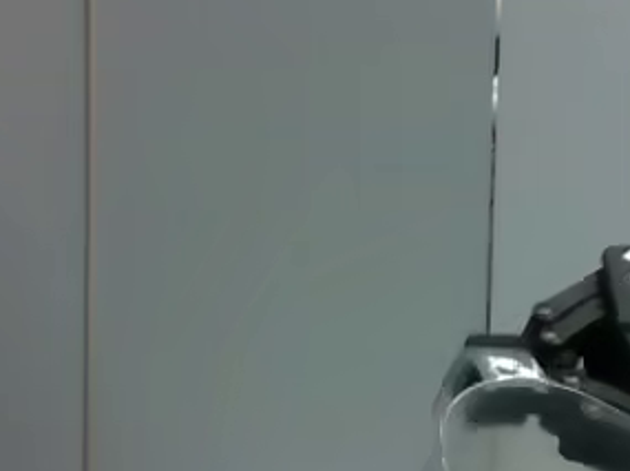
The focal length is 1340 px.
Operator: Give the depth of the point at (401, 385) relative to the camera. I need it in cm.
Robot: about 85.6 centimetres
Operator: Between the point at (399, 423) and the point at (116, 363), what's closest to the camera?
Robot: the point at (116, 363)
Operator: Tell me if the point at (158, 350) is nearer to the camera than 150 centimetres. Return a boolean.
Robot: true
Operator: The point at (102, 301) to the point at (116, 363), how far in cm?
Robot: about 3.2 centimetres
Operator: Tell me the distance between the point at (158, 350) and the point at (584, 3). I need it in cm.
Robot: about 41.6 centimetres
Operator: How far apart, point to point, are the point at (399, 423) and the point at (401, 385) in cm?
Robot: about 2.4 centimetres
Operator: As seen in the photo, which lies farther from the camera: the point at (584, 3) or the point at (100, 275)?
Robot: the point at (584, 3)
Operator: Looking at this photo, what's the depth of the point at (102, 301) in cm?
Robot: about 63.1 centimetres
